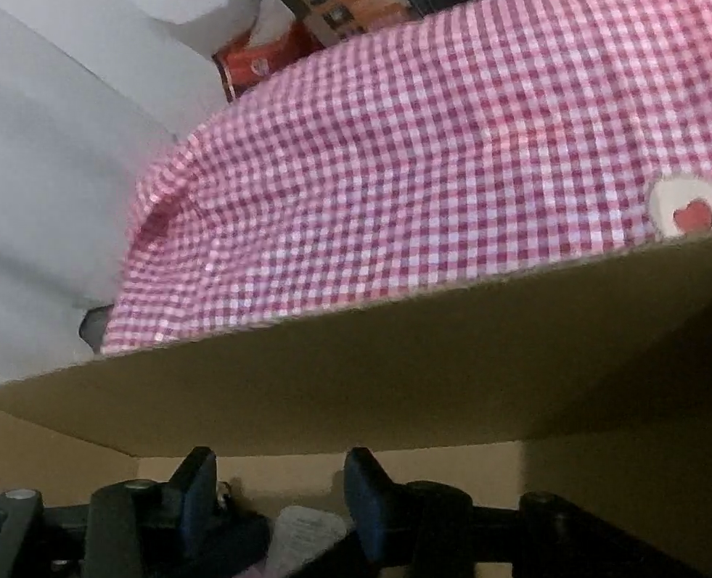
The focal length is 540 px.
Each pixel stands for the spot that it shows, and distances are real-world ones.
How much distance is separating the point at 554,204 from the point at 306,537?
0.611 feet

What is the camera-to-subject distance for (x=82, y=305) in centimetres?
111.5

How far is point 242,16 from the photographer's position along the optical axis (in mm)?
1365

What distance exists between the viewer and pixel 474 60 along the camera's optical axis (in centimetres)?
27.6

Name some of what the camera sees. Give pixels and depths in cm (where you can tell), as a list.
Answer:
- box [414,384]
- white adapter [305,531]: 21.6 cm

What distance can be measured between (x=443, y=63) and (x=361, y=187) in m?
0.09

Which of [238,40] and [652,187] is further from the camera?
[238,40]

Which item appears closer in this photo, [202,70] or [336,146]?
[336,146]

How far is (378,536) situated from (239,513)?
0.16m

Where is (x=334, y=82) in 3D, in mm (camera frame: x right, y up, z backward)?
(-10, 131, -319)

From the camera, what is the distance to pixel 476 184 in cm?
25.9

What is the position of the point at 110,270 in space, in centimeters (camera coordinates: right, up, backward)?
(-57.7, 5.3, -116.7)

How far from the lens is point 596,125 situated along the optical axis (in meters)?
0.23

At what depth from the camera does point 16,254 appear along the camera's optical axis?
0.95m

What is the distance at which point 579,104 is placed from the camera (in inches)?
9.52

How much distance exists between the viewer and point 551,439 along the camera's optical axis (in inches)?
7.34

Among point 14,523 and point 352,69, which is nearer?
point 14,523

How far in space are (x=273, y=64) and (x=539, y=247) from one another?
3.384 ft
